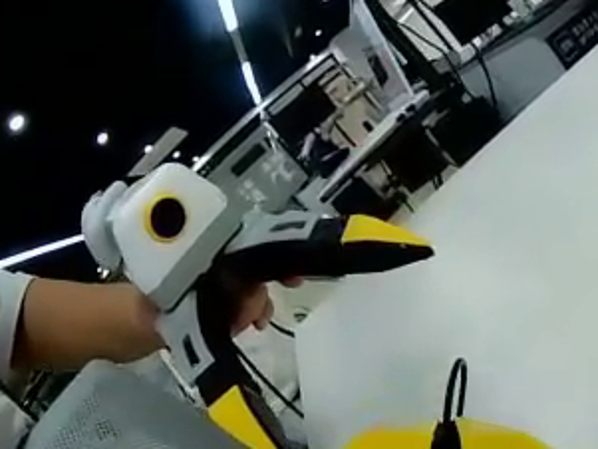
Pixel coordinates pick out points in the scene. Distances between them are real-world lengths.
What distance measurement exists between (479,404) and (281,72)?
5.175m

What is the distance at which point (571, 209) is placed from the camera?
27.4 cm

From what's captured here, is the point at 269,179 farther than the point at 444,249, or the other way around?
the point at 269,179

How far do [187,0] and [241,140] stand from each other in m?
2.133

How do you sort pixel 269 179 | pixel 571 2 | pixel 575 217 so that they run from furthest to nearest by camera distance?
pixel 269 179, pixel 571 2, pixel 575 217

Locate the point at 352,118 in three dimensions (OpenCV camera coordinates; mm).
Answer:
(459, -957, 3700)

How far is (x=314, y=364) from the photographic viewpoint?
442 mm

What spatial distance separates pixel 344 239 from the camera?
0.727ft

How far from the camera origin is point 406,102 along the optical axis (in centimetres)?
72.4

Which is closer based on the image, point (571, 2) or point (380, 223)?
point (380, 223)

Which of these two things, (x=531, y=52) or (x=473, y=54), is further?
(x=473, y=54)

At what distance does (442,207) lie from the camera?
52.2cm

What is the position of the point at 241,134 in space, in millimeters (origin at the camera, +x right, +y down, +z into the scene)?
(-738, -1073, 5037)

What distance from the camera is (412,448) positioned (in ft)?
0.268

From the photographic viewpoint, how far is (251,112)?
4.951 meters

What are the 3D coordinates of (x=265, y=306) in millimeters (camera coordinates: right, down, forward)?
(-27, 59, 306)

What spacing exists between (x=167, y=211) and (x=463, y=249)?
0.274 m

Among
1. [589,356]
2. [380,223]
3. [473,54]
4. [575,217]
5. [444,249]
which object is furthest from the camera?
[473,54]

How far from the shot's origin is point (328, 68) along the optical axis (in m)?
4.848

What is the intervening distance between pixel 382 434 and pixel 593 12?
89.78 inches

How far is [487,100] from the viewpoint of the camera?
222.9 centimetres

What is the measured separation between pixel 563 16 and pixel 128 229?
210.7 cm

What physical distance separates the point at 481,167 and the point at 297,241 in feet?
1.285
